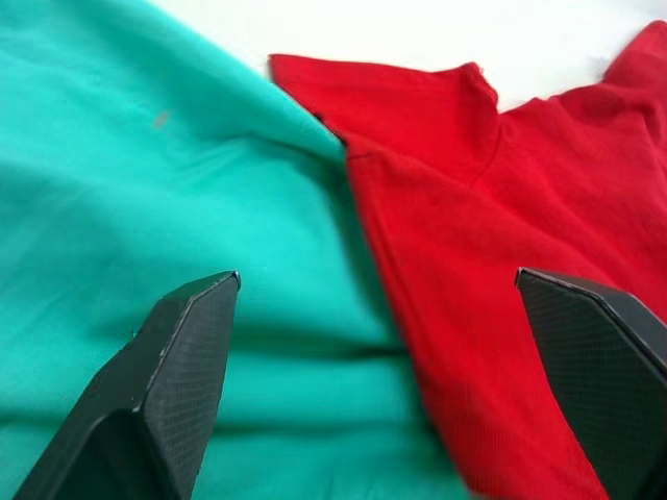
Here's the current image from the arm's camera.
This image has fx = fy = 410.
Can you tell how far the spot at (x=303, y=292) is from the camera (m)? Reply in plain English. In camera coordinates, the spot at (x=303, y=292) has a depth of 0.124 metres.
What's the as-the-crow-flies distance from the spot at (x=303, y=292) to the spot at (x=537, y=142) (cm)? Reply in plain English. Measured in 3D, the distance from the spot at (x=303, y=292) to the spot at (x=537, y=142) is 15.7 centimetres.
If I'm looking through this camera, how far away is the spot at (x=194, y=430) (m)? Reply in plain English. In camera coordinates, the spot at (x=194, y=430) has a depth of 0.070 metres.
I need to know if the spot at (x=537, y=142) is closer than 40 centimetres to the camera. Yes.
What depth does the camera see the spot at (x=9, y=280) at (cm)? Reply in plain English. The spot at (x=9, y=280) has a depth from the camera of 10.7 centimetres.
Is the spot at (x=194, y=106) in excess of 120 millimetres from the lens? Yes.
